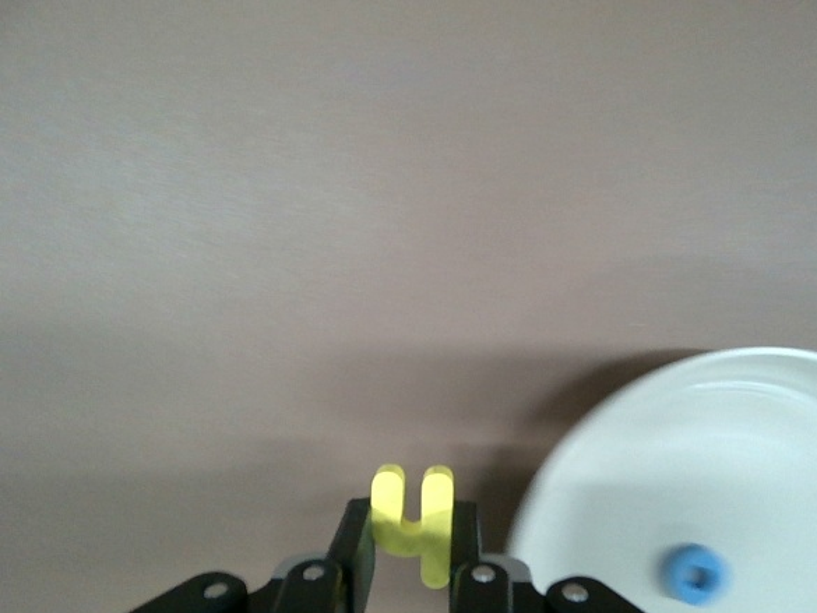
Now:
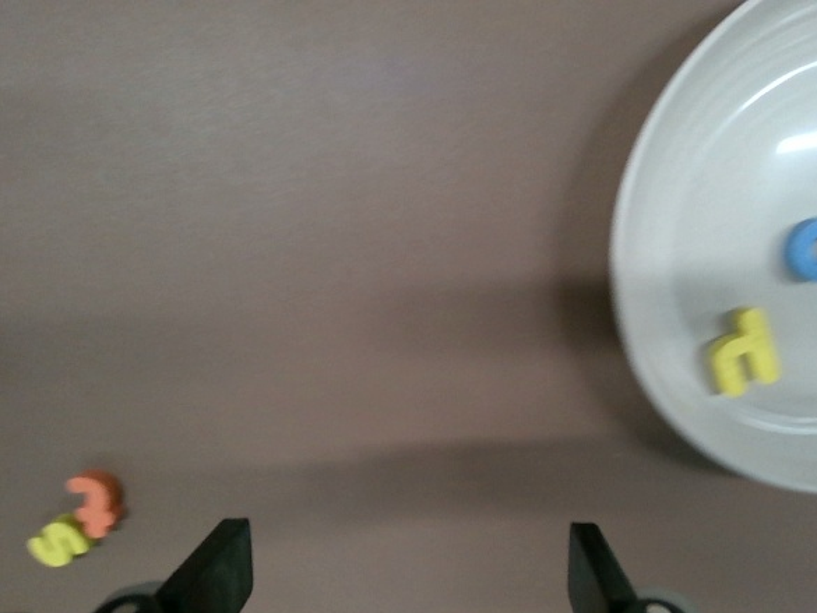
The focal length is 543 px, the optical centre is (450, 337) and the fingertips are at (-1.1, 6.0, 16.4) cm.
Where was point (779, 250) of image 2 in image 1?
[660, 563]
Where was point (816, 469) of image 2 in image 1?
out of view
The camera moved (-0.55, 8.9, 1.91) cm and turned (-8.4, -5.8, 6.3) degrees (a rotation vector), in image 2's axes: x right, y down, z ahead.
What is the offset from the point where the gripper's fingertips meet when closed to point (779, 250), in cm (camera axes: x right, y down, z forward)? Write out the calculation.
In image 1: (660, 563)
Lens distortion: small
With the camera's turn undone = (660, 563) rotated by (8.4, 5.8, -6.3) degrees = (734, 456)
Disparity in y = 456 - 250 = 206 px
Pixels from centre = 456 - 337 = 119 px
Depth = (focal length * move down - pixels from centre * move ahead) / disparity = (543 * 8.9 - 119 * 1.91) / 206 = (4832.7 - 227.29) / 206 = 4605.41 / 206 = 22.4 cm
Right of the camera ≈ 13.8 cm
Down from the camera ≈ -3.6 cm
From the fingertips = (right, down, depth) - fingertips = (13.8, -3.6, 22.4) - (-1.1, 6.0, 16.4) = (14.9, -9.6, 6.0) cm
Between the fingers? no
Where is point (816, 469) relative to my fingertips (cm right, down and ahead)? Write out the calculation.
In image 1: out of view, so can't triangulate
Estimated depth ≈ 22.3 cm
Right of the camera ≈ 15.2 cm
Down from the camera ≈ 5.5 cm
From the fingertips = (right, down, depth) - fingertips = (15.2, 5.5, 22.3) - (-1.1, 6.0, 16.4) = (16.3, -0.5, 5.9) cm
Between the fingers? no
